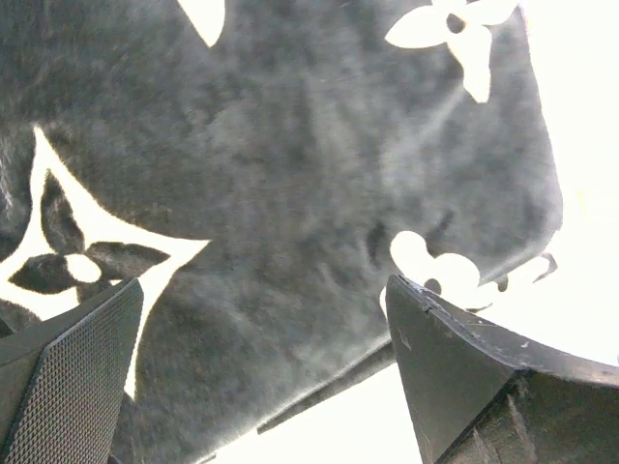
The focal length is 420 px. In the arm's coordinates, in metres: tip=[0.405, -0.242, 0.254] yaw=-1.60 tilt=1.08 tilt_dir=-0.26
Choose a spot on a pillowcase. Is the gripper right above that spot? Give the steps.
Pillowcase: pixel (282, 164)
Spot straight below the gripper: (179, 292)
Offset right in the image ≈ 0.073 m
Offset up in the image ≈ 0.096 m
Image right, in the arm's axes = (cos(yaw), sin(yaw)) = (cos(-1.60), sin(-1.60)) = (-0.029, -1.000)
Image up, in the arm's axes = (-sin(yaw), cos(yaw)) = (1.000, -0.029)
Move = offset right × image right + offset up × image up = 0.073 × (-0.029, -1.000) + 0.096 × (1.000, -0.029) = (0.094, -0.076) m
Target = tip + move = (0.405, -0.242) + (0.094, -0.076) = (0.499, -0.318) m
Distance to move = √(0.094² + (-0.076)²) = 0.121 m
Lined up (within 0.02 m)? 0.121 ≥ 0.02, so no
